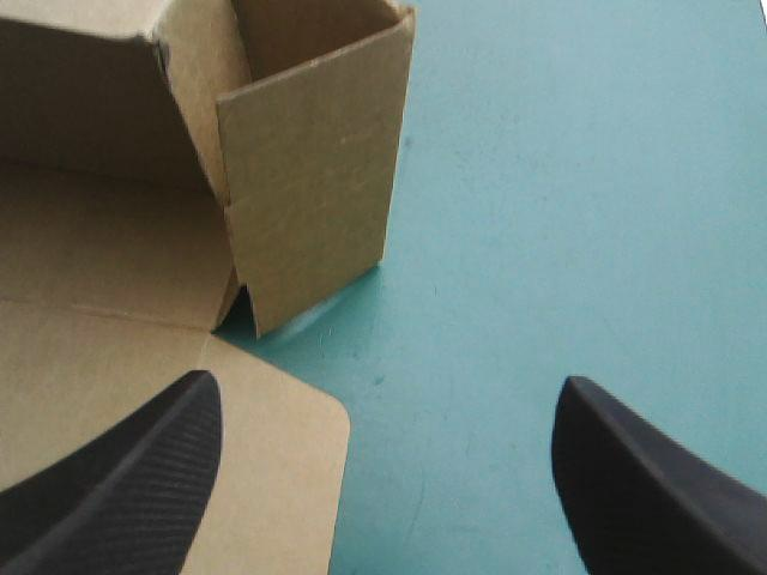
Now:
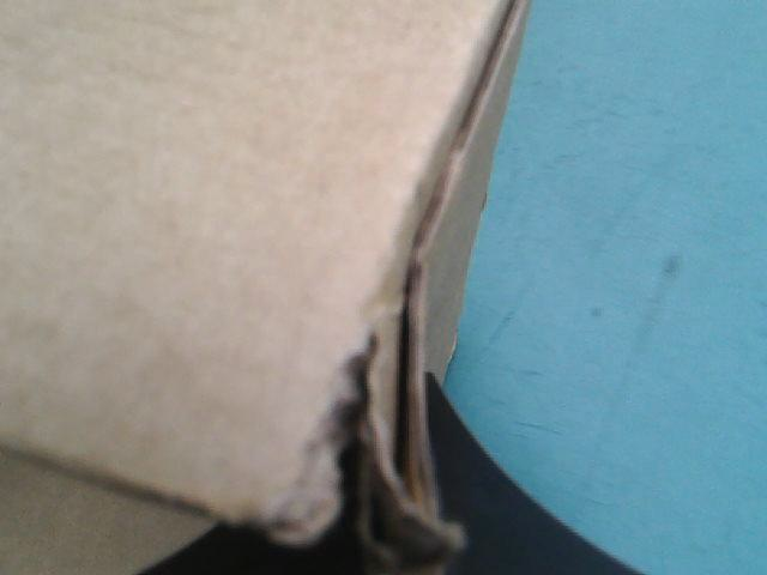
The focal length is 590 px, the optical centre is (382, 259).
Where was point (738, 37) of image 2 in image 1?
[422, 25]
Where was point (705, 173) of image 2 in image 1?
[416, 94]
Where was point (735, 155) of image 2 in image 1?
[430, 84]
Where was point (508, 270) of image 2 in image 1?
hidden
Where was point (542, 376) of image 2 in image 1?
hidden
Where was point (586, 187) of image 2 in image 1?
hidden
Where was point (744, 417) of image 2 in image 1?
[456, 207]
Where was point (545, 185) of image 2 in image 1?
hidden
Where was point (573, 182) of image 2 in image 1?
hidden
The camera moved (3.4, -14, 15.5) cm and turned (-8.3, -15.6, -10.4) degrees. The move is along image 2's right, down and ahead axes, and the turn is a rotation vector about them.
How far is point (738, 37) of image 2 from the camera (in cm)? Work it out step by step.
Same point in image 1: (422, 25)
Lens distortion: small
Without the rotation = (422, 25) rotated by (8.3, 15.6, 10.4) degrees = (658, -73)
Parallax in y = -73 - 37 = -110 px
Pixels from centre = -73 - 259 = -332 px
Depth = (focal length * move down - pixels from centre * move ahead) / parallax = (590 * (-14) - (-332) * 15.5) / (-110) = (-8260 - (-5146)) / (-110) = -3114 / (-110) = 28.3 cm
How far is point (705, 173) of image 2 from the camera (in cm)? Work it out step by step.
Same point in image 1: (416, 94)
Lens distortion: small
Without the rotation = (416, 94) rotated by (8.3, 15.6, 10.4) degrees = (632, 9)
Parallax in y = 9 - 173 = -164 px
Pixels from centre = 9 - 259 = -250 px
Depth = (focal length * move down - pixels from centre * move ahead) / parallax = (590 * (-14) - (-250) * 15.5) / (-164) = (-8260 - (-3875)) / (-164) = -4385 / (-164) = 26.7 cm
